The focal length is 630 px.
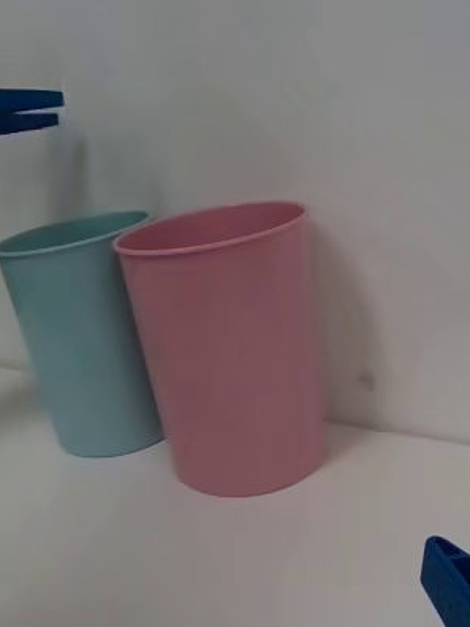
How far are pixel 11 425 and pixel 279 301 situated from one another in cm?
42.9

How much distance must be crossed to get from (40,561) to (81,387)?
0.17 meters

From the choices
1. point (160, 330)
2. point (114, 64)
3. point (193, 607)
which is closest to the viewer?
point (193, 607)

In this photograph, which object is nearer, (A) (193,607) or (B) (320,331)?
(A) (193,607)

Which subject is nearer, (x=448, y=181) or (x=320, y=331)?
(x=448, y=181)

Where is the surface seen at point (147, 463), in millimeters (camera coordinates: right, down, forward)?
(-87, 150, 607)

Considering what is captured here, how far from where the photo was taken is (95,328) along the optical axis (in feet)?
1.87

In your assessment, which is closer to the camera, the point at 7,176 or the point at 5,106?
the point at 5,106

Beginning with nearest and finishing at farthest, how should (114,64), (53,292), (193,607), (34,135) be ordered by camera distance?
(193,607) < (53,292) < (114,64) < (34,135)

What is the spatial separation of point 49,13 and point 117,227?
22.3cm

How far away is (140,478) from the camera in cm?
58.2

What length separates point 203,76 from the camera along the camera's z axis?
0.59m

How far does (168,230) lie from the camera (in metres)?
0.60

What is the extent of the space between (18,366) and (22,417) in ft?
0.59

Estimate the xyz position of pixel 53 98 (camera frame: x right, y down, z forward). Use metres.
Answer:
(-0.163, -0.190, 0.568)

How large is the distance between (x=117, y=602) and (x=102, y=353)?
0.23 meters

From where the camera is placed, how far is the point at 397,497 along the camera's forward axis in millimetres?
500

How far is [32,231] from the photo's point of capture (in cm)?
67.1

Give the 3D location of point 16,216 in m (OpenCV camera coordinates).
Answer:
(-0.276, -0.122, 0.787)

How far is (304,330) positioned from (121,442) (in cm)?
24.1

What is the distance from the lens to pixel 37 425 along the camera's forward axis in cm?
72.9

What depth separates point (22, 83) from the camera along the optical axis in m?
0.70

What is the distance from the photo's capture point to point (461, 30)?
46.3 centimetres
